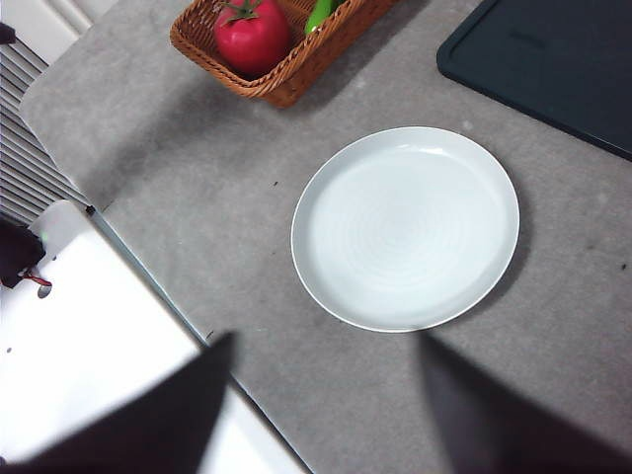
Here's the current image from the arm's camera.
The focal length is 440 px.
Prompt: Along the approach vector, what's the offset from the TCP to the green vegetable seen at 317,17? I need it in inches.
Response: 16.1 inches.

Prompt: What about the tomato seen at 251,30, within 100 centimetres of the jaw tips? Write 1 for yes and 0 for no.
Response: 1

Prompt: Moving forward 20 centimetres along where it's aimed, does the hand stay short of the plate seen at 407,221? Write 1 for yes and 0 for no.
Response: 1

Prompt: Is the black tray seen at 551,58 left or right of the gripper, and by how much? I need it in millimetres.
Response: Right 200 millimetres.

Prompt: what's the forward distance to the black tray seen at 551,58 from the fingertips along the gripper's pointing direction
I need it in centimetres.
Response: 31.9 centimetres.

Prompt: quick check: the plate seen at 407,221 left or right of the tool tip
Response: Right.

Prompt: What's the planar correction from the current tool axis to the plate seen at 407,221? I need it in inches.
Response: Right 2.8 inches, down 2.1 inches.

